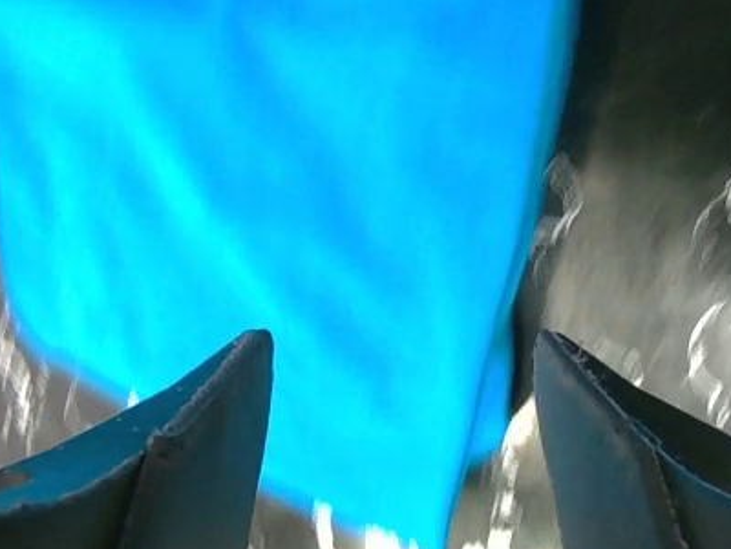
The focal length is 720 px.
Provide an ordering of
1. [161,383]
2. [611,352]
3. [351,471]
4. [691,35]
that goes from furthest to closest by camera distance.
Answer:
[161,383] > [351,471] > [611,352] > [691,35]

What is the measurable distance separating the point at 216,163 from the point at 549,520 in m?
0.177

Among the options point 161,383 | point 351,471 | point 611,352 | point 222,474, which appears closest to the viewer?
point 222,474

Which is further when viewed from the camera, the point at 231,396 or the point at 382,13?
the point at 382,13

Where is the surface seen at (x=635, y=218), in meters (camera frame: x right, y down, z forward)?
(0.081, -0.017, 0.211)

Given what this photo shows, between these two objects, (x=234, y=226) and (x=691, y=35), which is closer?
(x=691, y=35)

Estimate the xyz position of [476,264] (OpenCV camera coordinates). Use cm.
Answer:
(3.2, -0.3, 20.8)

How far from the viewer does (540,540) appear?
0.272 metres

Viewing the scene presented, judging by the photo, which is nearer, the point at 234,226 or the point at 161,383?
the point at 234,226

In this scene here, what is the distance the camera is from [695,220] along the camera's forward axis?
0.664ft

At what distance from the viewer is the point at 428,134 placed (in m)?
0.200

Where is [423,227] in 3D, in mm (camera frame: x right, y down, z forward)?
(17, -14, 211)

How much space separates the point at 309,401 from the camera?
0.857 ft

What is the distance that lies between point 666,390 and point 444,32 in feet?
0.433

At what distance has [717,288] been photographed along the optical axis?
0.676ft

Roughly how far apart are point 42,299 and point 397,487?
17.9 cm

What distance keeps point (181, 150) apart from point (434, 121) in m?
0.096

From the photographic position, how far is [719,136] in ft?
0.628

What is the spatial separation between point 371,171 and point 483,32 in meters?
0.052

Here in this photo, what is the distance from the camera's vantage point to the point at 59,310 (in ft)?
1.047

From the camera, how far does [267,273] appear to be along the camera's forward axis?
249mm

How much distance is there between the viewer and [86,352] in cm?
31.9

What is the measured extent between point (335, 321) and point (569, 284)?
78 mm
